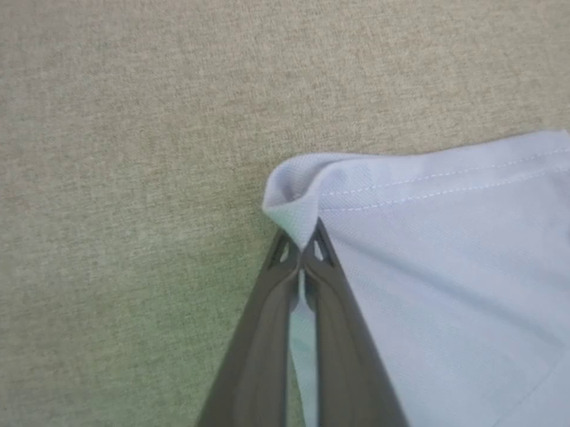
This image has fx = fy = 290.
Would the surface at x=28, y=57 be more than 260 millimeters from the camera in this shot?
nope

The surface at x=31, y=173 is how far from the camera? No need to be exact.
113 millimeters

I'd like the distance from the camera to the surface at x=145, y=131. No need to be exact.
118 millimeters

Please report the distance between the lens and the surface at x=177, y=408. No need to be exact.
112 millimeters

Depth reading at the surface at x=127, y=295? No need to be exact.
113 millimeters

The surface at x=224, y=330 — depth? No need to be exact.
115 millimeters

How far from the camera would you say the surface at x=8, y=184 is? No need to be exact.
112 millimeters

